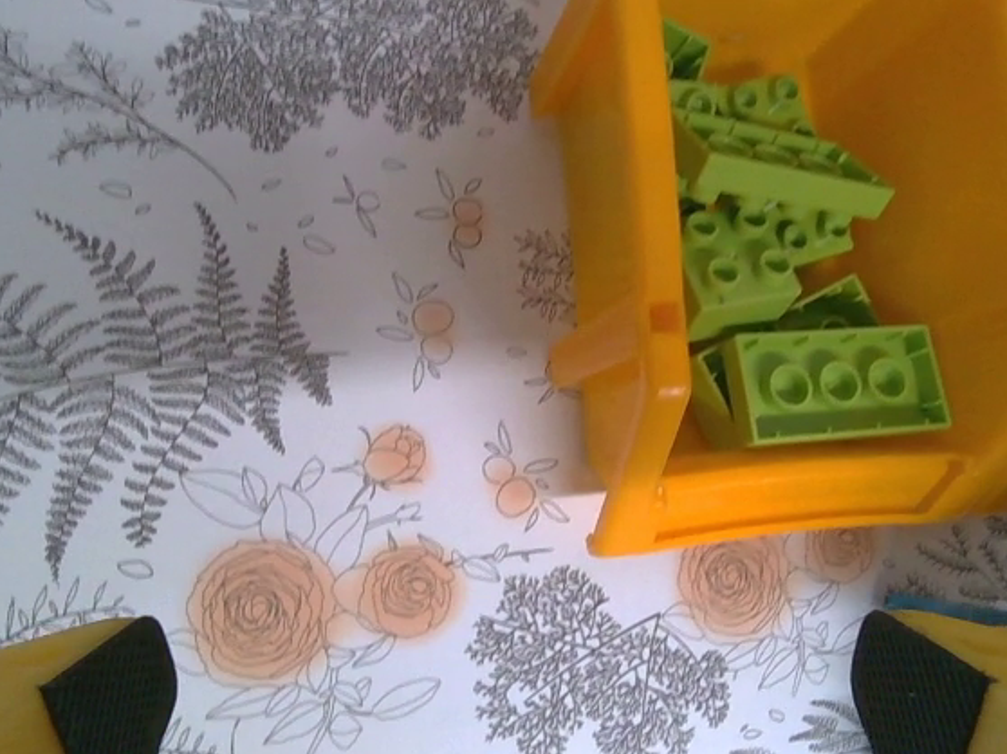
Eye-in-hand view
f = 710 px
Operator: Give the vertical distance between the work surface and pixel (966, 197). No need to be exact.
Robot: approx. 6 cm
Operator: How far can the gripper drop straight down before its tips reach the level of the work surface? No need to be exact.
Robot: approx. 12 cm
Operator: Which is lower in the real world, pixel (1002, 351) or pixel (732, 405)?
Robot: pixel (732, 405)
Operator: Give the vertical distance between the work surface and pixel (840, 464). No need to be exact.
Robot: approx. 4 cm
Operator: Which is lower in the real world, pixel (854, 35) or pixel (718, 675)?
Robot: pixel (718, 675)
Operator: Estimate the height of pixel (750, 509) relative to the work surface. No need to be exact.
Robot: approx. 4 cm
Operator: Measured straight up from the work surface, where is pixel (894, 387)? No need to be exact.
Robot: approx. 4 cm
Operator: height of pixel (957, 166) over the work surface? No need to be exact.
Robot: approx. 6 cm
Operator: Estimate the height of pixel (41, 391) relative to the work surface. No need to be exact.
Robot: approx. 0 cm
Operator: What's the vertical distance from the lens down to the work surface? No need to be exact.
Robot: approx. 21 cm
